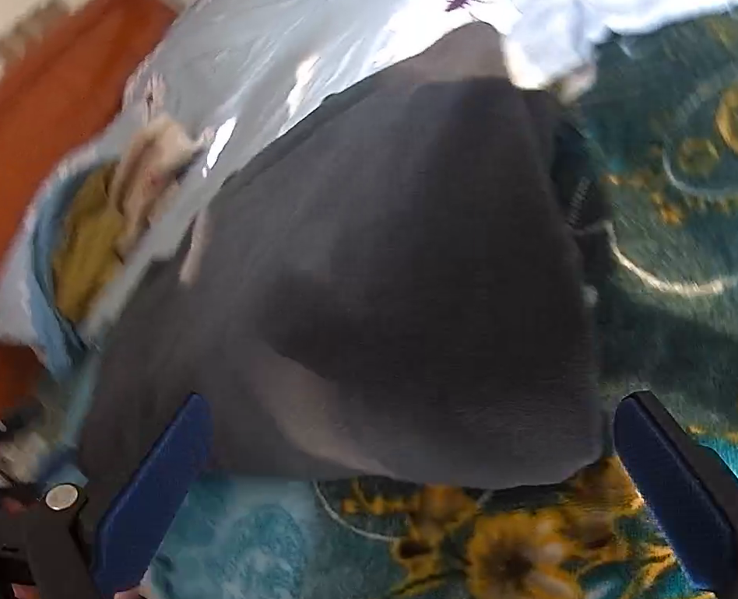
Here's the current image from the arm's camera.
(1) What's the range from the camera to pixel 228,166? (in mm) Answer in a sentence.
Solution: The picture puts pixel 228,166 at a depth of 589 millimeters.
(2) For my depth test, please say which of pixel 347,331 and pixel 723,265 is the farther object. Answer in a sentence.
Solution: Seen from the camera, of pixel 347,331 and pixel 723,265 the further one is pixel 347,331.
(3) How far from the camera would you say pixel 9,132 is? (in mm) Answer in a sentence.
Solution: From where the picture was taken, pixel 9,132 is about 1018 millimeters away.
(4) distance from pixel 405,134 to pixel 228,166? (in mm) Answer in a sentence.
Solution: A straight line from pixel 405,134 to pixel 228,166 would be 431 millimeters long.
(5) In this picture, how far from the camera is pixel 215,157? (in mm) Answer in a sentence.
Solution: Pixel 215,157 is at a depth of 676 millimeters.
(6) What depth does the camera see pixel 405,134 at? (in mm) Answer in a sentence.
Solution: Measured from the camera, pixel 405,134 is 220 millimeters away.
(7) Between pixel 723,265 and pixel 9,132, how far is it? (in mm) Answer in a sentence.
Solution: The vector from pixel 9,132 to pixel 723,265 has a length of 1525 millimeters.
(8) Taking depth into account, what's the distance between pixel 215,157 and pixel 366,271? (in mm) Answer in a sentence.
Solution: The straight-line distance between pixel 215,157 and pixel 366,271 is 568 millimeters.
